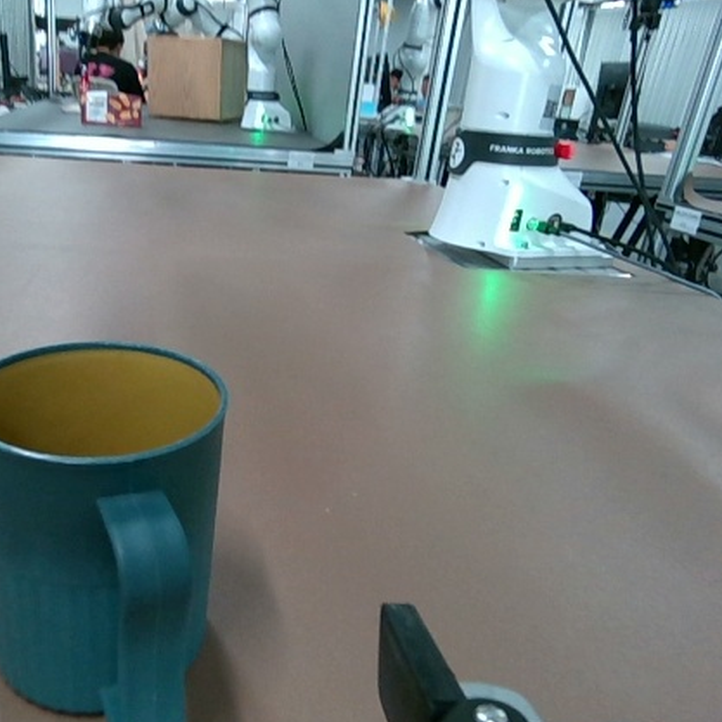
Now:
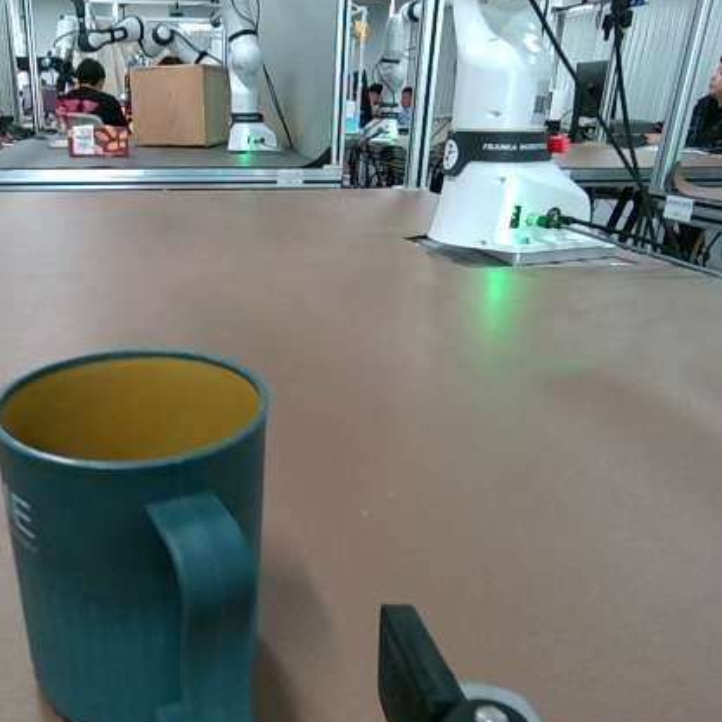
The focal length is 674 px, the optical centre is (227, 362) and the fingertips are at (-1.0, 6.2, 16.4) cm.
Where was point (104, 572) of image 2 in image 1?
[55, 558]
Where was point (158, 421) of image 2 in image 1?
[119, 417]
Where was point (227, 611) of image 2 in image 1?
[163, 605]
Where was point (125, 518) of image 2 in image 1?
[76, 510]
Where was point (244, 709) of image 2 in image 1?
[178, 694]
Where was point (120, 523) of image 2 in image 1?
[71, 515]
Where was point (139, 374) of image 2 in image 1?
[107, 367]
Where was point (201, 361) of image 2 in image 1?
[170, 357]
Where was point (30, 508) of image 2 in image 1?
out of view
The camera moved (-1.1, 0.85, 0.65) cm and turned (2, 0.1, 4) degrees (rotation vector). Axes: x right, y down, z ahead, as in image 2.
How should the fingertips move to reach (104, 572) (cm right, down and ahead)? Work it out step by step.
Match in image 1: (55, 558)
Lens distortion: small
Without the rotation = (55, 558) rotated by (-2, -0.1, -4) degrees = (67, 596)
Disparity in x = 67 - 104 = -37 px
Pixels from centre = 67 - 227 = -160 px
Depth = (focal length × move right - pixels from centre × move ahead) / disparity = (674 × (-1.1) - (-160) × 0.65) / (-37) = (-741.4 - (-104)) / (-37) = -637.4 / (-37) = 17.2 cm
Right of the camera = (x - centre x) × depth / focal length = (104 - 227) × 17.2 / 674 = -3.1 cm
Down from the camera = (y - centre y) × depth / focal length = (572 - 362) × 17.2 / 674 = 5.4 cm
Offset = (right, down, depth) - fingertips = (-3.1, 5.4, 17.2) - (-1.0, 6.2, 16.4) = (-2.1, -0.8, 0.8) cm
Between the fingers? maybe
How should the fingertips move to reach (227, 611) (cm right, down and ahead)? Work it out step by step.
Match in image 1: (163, 605)
Lens distortion: small
Without the rotation = (163, 605) rotated by (-2, -0.1, -4) degrees = (179, 636)
Disparity in x = 179 - 227 = -48 px
Pixels from centre = 179 - 227 = -48 px
Depth = (focal length × move right - pixels from centre × move ahead) / disparity = (674 × (-1.1) - (-48) × 0.65) / (-48) = (-741.4 - (-31.2)) / (-48) = -710.2 / (-48) = 14.8 cm
Right of the camera = (x - centre x) × depth / focal length = (227 - 227) × 14.8 / 674 = 0.0 cm
Down from the camera = (y - centre y) × depth / focal length = (611 - 362) × 14.8 / 674 = 5.5 cm
Offset = (right, down, depth) - fingertips = (0.0, 5.5, 14.8) - (-1.0, 6.2, 16.4) = (1.0, -0.7, -1.6) cm
Between the fingers? yes
